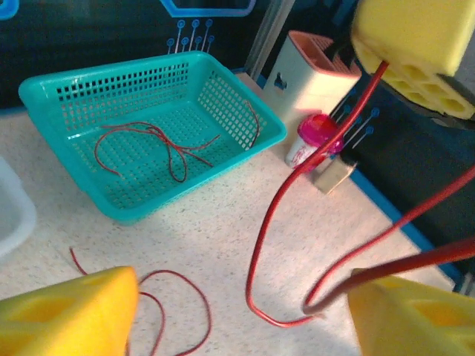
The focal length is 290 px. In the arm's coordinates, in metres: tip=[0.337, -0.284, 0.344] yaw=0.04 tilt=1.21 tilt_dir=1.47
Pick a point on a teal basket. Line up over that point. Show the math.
Teal basket: at (171, 194)
Going straight down, the gripper lands: below the image
Offset right in the image ≈ -0.015 m
Offset up in the image ≈ 0.186 m
Image right, in the arm's axes = (cos(yaw), sin(yaw)) = (cos(0.04), sin(0.04)) = (0.999, 0.040)
Image up, in the arm's axes = (-sin(yaw), cos(yaw)) = (-0.040, 0.999)
Move = offset right · image right + offset up · image up = -0.015 · (0.999, 0.040) + 0.186 · (-0.040, 0.999) = (-0.022, 0.185) m
Goal = tip + move = (0.337, -0.284) + (-0.022, 0.185) = (0.315, -0.099) m
Length of the move = √((-0.022)² + 0.185²) = 0.186 m
Lined up already (within 0.02 m)? 0.186 ≥ 0.02, so no
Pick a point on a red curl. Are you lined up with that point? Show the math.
Red curl: at (202, 296)
Going straight down, the gripper lands: below the image
Offset right in the image ≈ 0.063 m
Offset up in the image ≈ 0.103 m
Image right, in the arm's axes = (cos(yaw), sin(yaw)) = (cos(0.04), sin(0.04)) = (0.999, 0.040)
Image up, in the arm's axes = (-sin(yaw), cos(yaw)) = (-0.040, 0.999)
Move = offset right · image right + offset up · image up = 0.063 · (0.999, 0.040) + 0.103 · (-0.040, 0.999) = (0.059, 0.105) m
Goal = tip + move = (0.337, -0.284) + (0.059, 0.105) = (0.396, -0.179) m
Length of the move = √(0.059² + 0.105²) = 0.120 m
Lined up (within 0.02 m)? 0.120 ≥ 0.02, so no
